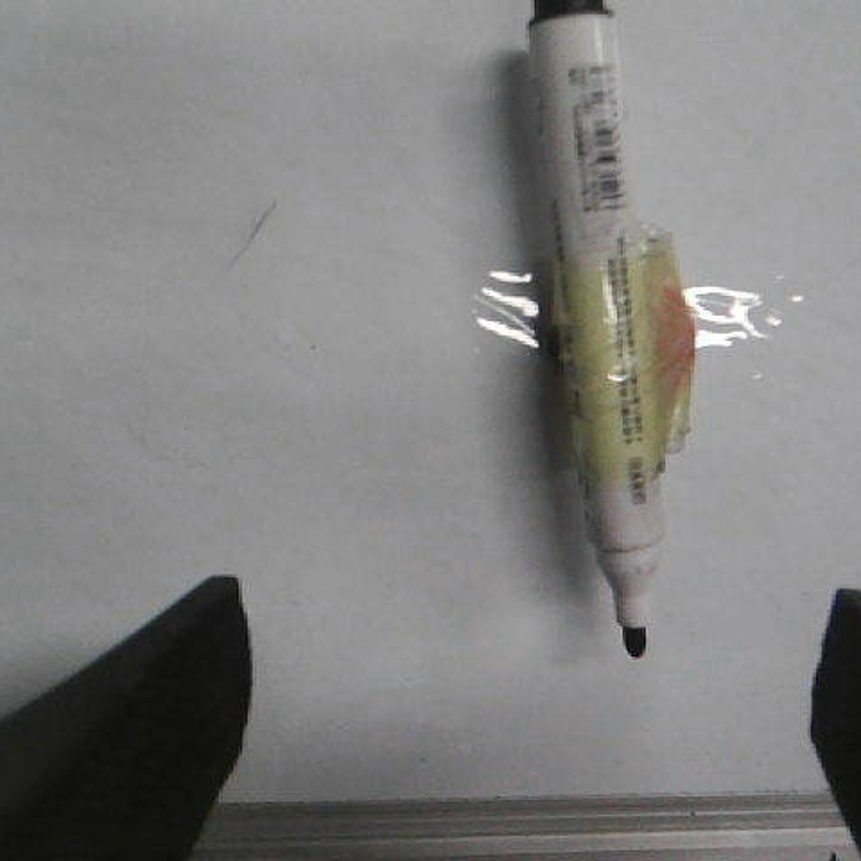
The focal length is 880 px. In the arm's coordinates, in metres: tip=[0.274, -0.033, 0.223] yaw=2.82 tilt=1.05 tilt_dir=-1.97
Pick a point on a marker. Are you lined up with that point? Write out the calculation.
Marker: pixel (625, 330)
Spot straight below the gripper: (460, 845)
Offset right in the image ≈ 0.017 m
Offset up in the image ≈ 0.068 m
Image right, in the arm's axes = (cos(yaw), sin(yaw)) = (cos(2.82), sin(2.82)) = (-0.949, 0.316)
Image up, in the arm's axes = (-sin(yaw), cos(yaw)) = (-0.316, -0.949)
Move = offset right × image right + offset up × image up = 0.017 × (-0.949, 0.316) + 0.068 × (-0.316, -0.949) = (-0.038, -0.059) m
Goal = tip + move = (0.274, -0.033) + (-0.038, -0.059) = (0.236, -0.092) m
Length of the move = √((-0.038)² + (-0.059)²) = 0.070 m
Lined up (within 0.02 m)? 0.070 ≥ 0.02, so no
